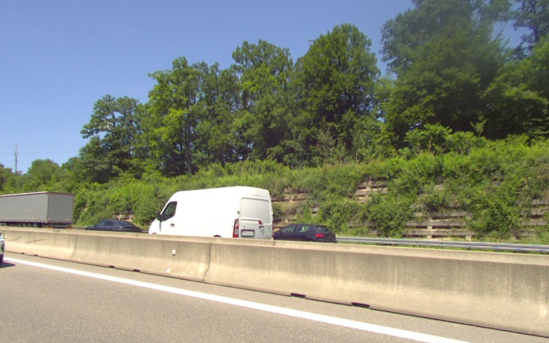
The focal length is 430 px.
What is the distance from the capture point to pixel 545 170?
25761mm

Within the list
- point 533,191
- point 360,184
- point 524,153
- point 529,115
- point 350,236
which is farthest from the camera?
point 529,115

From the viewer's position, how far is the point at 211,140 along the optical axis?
62873mm

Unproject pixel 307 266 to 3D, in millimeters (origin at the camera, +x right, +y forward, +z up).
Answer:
(554, 7262, -1568)

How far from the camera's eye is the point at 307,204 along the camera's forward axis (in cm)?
1379

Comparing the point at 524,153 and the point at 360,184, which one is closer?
the point at 524,153

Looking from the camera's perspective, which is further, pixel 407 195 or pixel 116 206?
pixel 116 206

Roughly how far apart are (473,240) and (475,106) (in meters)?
20.3

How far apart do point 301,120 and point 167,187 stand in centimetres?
1792

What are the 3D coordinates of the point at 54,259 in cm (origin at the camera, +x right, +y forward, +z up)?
(-685, 1295, -265)

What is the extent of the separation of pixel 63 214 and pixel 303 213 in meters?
32.3

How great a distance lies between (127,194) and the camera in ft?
169

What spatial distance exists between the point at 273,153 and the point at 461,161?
29.3m

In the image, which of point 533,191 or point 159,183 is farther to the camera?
point 159,183

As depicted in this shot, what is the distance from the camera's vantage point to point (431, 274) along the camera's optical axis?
593 centimetres

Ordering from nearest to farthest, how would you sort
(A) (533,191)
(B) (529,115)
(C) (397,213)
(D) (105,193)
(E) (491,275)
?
1. (E) (491,275)
2. (A) (533,191)
3. (C) (397,213)
4. (B) (529,115)
5. (D) (105,193)

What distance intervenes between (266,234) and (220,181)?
30.4 metres

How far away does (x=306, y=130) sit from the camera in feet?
172

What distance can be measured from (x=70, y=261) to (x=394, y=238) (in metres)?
22.4

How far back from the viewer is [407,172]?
30.9m

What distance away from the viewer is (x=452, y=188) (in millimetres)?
28587

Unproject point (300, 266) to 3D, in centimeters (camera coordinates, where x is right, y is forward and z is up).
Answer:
(44, 733, -158)

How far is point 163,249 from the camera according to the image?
9777 millimetres
